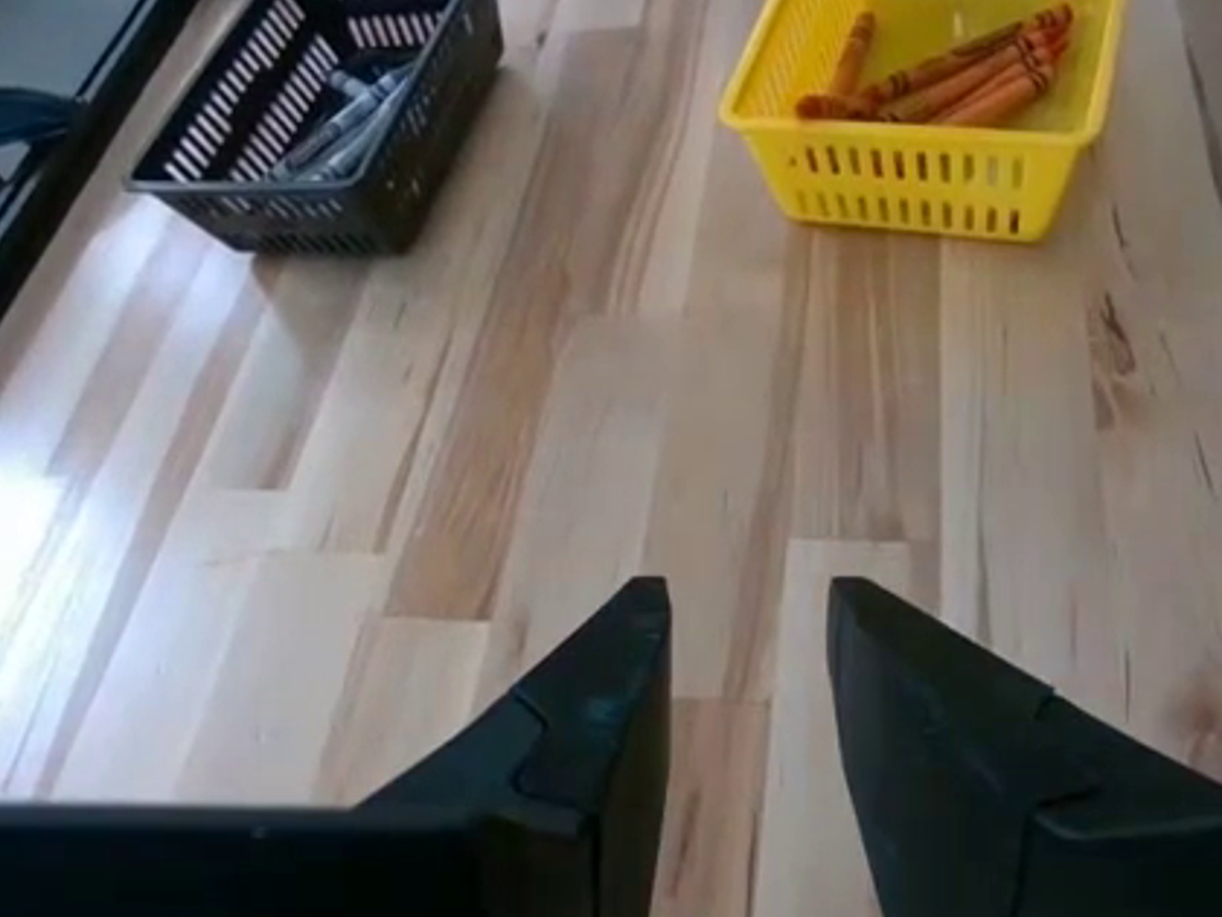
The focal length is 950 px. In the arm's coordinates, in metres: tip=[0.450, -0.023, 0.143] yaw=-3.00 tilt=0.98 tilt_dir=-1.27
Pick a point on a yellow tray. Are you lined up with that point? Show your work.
Yellow tray: at (874, 176)
Spot straight below the gripper: (864, 883)
Error right in the image ≈ 0.030 m
Error up in the image ≈ 0.201 m
Image right, in the arm's axes = (cos(yaw), sin(yaw)) = (cos(-3.00), sin(-3.00)) = (-0.990, -0.141)
Image up, in the arm's axes = (-sin(yaw), cos(yaw)) = (0.141, -0.990)
Move = error right · image right + error up · image up = 0.030 · (-0.990, -0.141) + 0.201 · (0.141, -0.990) = (-0.001, -0.203) m
Goal = tip + move = (0.450, -0.023) + (-0.001, -0.203) = (0.449, -0.226) m
Distance to move = √((-0.001)² + (-0.203)²) = 0.203 m
Lined up (within 0.02 m)? 0.203 ≥ 0.02, so no
